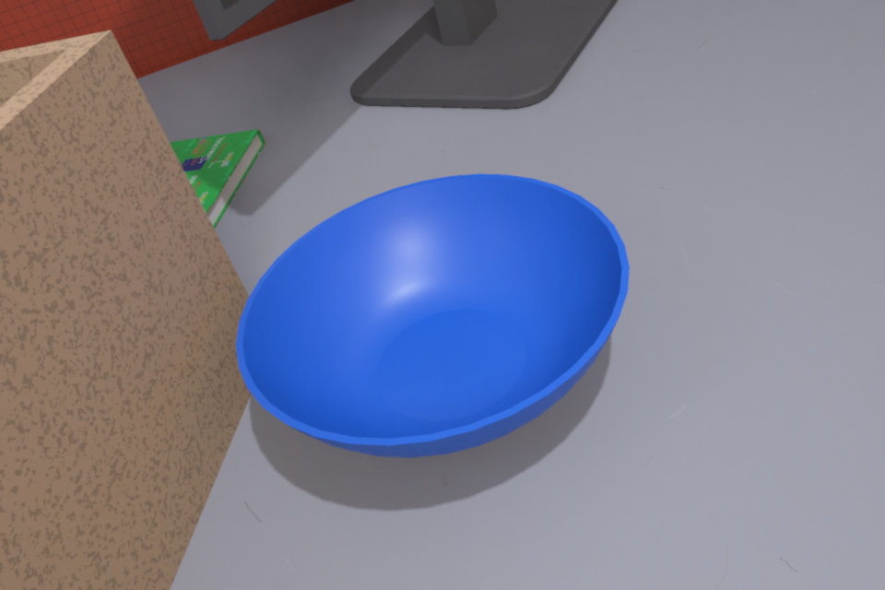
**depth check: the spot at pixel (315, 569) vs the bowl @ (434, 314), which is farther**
The bowl @ (434, 314) lies farther out.

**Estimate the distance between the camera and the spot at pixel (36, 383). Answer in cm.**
Depth: 24.1 centimetres.

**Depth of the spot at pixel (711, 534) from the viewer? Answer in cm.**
The depth is 26.5 centimetres.

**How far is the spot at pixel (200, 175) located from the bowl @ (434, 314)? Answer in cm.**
I'd say 24.7 centimetres.

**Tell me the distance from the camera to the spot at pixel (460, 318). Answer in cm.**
Roughly 37.3 centimetres.

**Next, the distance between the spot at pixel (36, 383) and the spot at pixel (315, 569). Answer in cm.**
approx 12.1 centimetres

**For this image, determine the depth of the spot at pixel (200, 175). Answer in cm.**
Close to 53.5 centimetres.

